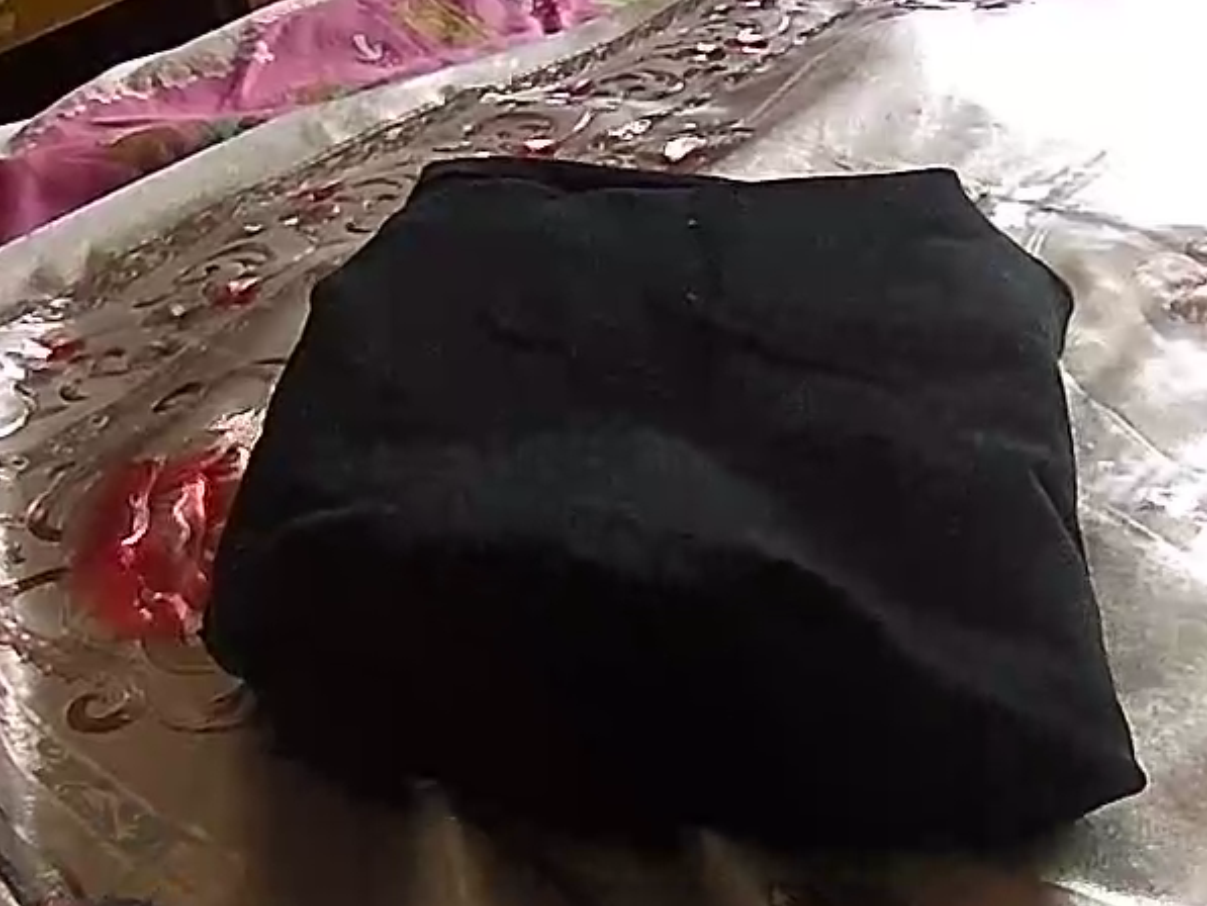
Is the cloth located at (x=647, y=504) small enough across to fit a 30 centimetres opening? Return a boolean.
Answer: true
At what distance from the camera does the cloth located at (x=647, y=504) appear?
Answer: about 32 centimetres
